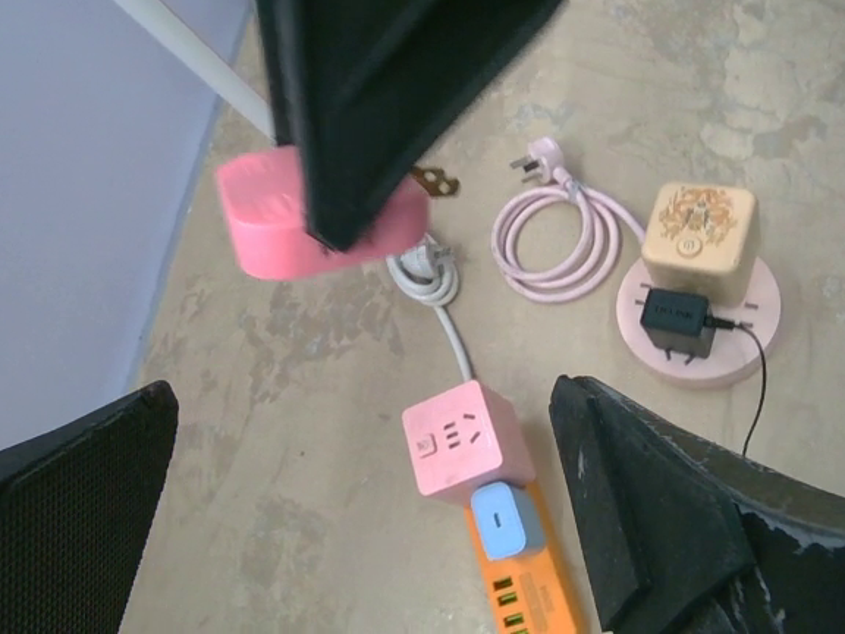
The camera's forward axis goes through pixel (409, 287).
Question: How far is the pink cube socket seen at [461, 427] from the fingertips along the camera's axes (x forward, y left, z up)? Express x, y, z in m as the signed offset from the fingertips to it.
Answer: (0.245, -0.041, -0.063)

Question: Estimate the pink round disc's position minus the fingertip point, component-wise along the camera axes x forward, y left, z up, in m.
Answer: (0.245, -0.198, -0.030)

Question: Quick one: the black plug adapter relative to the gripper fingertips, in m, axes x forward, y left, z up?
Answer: (0.217, -0.164, 0.001)

